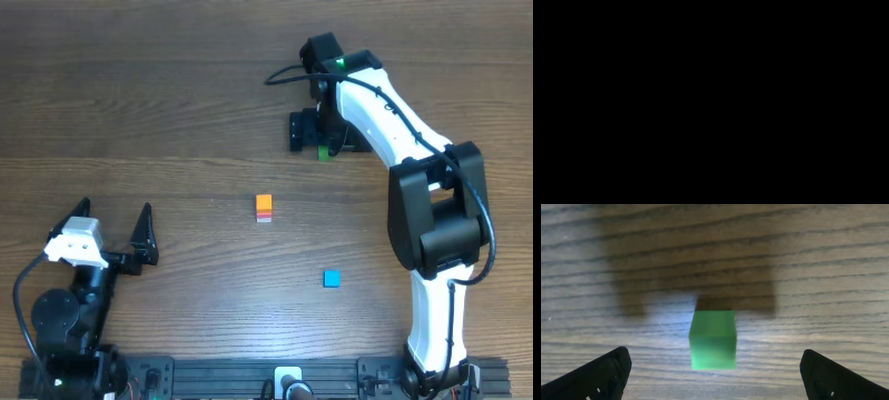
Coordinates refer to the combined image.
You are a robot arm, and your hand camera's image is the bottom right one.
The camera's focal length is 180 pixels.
Input: Can the hand, opened 2 inches, get around the green cube at (713, 340)?
Output: Yes
Input: What's the camera depth reading for the green cube at (713, 340) (inches)? No need to be exact.
Output: I'd say 4 inches.
